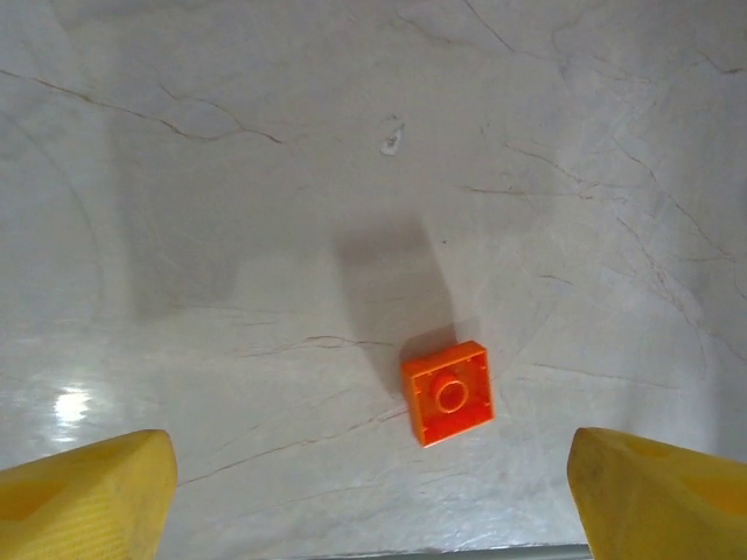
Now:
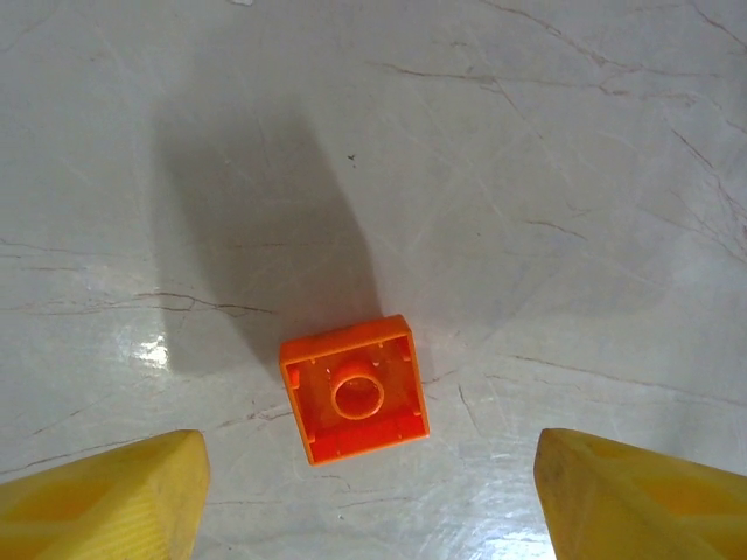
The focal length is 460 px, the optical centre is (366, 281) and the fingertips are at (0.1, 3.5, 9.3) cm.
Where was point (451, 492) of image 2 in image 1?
[493, 466]
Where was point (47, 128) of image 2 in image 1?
[267, 232]
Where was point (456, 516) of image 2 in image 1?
[496, 484]
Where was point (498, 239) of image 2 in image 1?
[525, 288]
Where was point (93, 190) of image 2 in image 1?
[289, 270]
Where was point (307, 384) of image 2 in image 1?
[423, 390]
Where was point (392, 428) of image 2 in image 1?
[471, 417]
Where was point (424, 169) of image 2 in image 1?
[484, 247]
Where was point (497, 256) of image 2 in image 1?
[524, 298]
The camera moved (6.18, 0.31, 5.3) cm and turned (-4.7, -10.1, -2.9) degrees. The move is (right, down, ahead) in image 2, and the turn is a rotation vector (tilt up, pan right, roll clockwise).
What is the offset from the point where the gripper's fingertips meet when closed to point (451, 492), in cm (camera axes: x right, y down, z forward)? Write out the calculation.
Match in image 1: (493, 466)
Lens distortion: small
Without the rotation = (493, 466) rotated by (4.7, 10.1, 2.9) degrees = (571, 442)
Shift in x = 571 - 451 = 120 px
Pixels from centre = 571 - 366 = 205 px
Depth = (focal length * move right - pixels from centre * move ahead) / shift = (460 * 6.18 - 205 * 5.3) / 120 = (2842.8 - 1086.5) / 120 = 1756.3 / 120 = 14.6 cm
Right of the camera = (x - centre x) * depth / focal length = (451 - 366) * 14.6 / 460 = 2.7 cm
Down from the camera = (y - centre y) * depth / focal length = (492 - 281) * 14.6 / 460 = 6.7 cm
Offset = (right, down, depth) - fingertips = (2.7, 6.7, 14.6) - (0.1, 3.5, 9.3) = (2.6, 3.2, 5.3) cm
Would closing now pinch that exact spot? no
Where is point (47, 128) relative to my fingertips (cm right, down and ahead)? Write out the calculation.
Match in image 1: (267, 232)
Lens distortion: small
Without the rotation = (267, 232) rotated by (4.7, 10.1, 2.9) degrees = (352, 192)
Shift in x = 352 - 47 = 305 px
Pixels from centre = 352 - 366 = -14 px
Depth = (focal length * move right - pixels from centre * move ahead) / shift = (460 * 6.18 - (-14) * 5.3) / 305 = (2842.8 - (-74.2)) / 305 = 2917 / 305 = 9.6 cm
Right of the camera = (x - centre x) * depth / focal length = (47 - 366) * 9.6 / 460 = -6.7 cm
Down from the camera = (y - centre y) * depth / focal length = (128 - 281) * 9.6 / 460 = -3.2 cm
Offset = (right, down, depth) - fingertips = (-6.7, -3.2, 9.6) - (0.1, 3.5, 9.3) = (-6.8, -6.7, 0.3) cm
Would closing now pinch that exact spot? no
